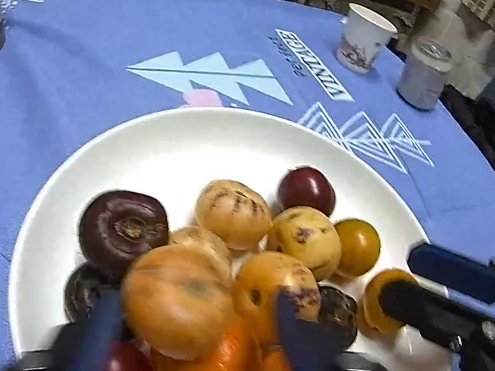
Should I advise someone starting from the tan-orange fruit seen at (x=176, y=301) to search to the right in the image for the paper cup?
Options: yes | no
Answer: yes
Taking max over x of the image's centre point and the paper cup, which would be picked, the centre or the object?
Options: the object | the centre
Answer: the object
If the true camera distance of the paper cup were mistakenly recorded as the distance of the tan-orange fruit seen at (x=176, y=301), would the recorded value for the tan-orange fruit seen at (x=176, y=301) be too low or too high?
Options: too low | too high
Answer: too high
